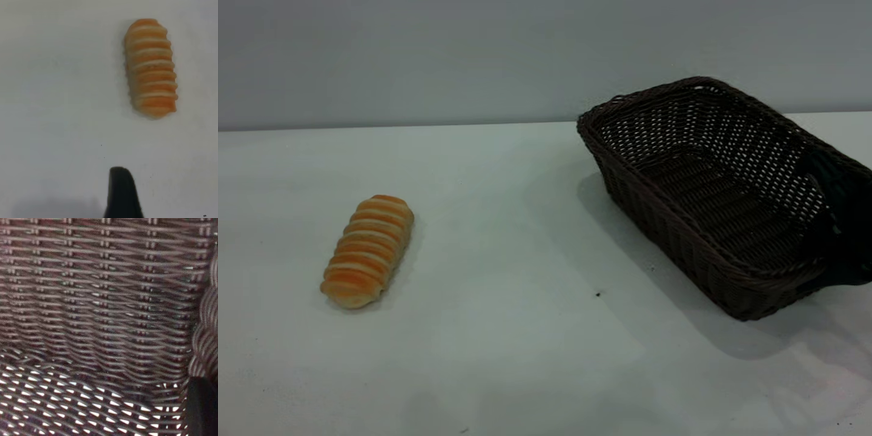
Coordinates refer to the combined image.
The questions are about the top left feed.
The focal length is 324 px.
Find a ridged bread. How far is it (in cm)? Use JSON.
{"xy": [150, 67], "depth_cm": 45.3}
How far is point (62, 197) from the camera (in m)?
0.44
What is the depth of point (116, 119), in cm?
47.3
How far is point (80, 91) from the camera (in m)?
0.48
